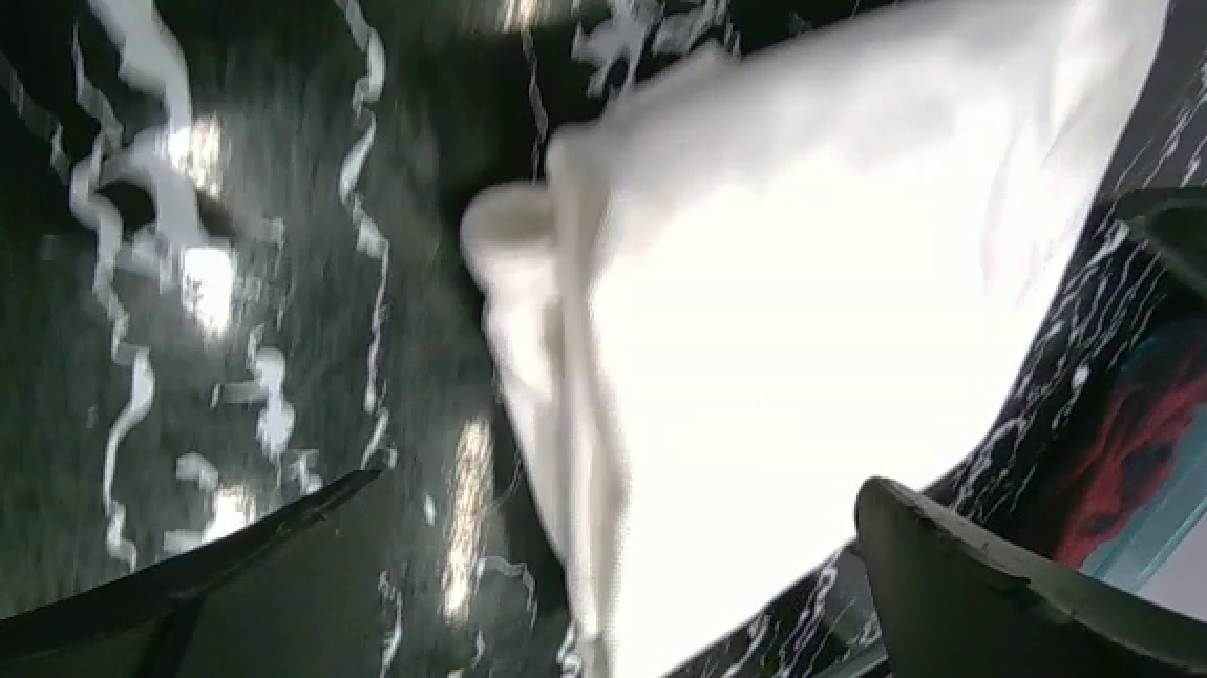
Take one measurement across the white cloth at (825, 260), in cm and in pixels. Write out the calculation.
True span ≈ 24.4 cm
Edges: (526, 460), (1160, 37)
Apparent span = √((1160 - 526)² + (460 - 37)²) = 762 px
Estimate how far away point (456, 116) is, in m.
0.173
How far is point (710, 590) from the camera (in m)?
0.296
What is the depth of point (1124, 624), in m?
0.079
